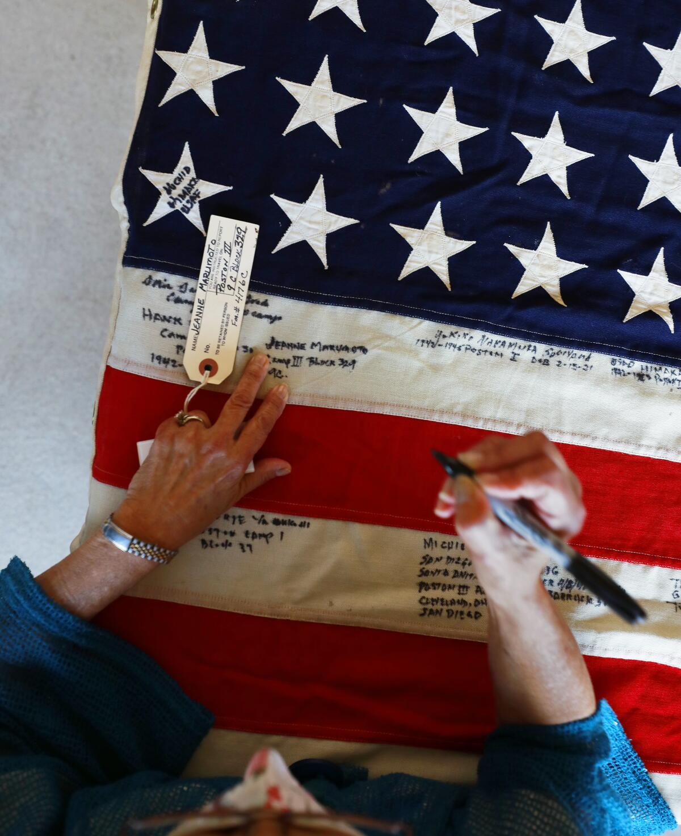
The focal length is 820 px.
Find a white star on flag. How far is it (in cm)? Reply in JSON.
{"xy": [196, 71], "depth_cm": 58.0}
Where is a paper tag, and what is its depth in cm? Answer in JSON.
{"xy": [221, 298], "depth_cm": 58.1}
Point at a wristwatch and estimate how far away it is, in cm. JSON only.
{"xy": [135, 543], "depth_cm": 54.0}
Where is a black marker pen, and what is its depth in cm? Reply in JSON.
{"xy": [553, 547], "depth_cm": 41.7}
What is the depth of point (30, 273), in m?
0.73
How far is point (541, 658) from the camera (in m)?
0.52
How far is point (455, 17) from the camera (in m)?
0.60
